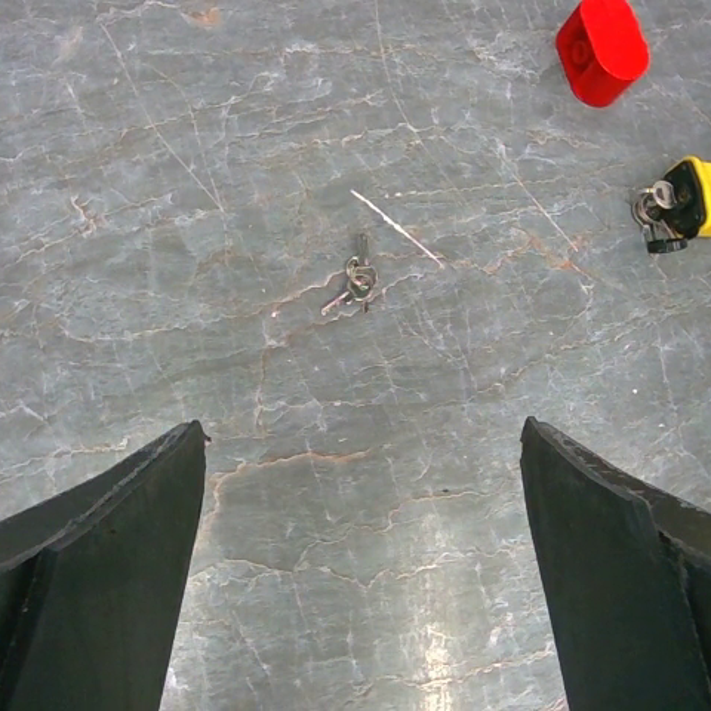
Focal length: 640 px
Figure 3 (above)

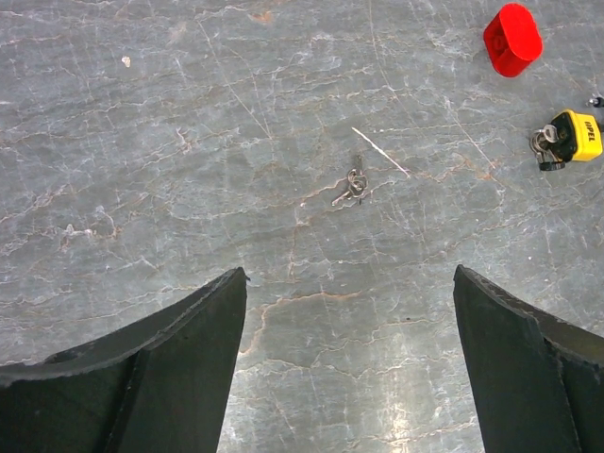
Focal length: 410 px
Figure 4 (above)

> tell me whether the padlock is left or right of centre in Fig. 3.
right
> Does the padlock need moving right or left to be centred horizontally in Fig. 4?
left
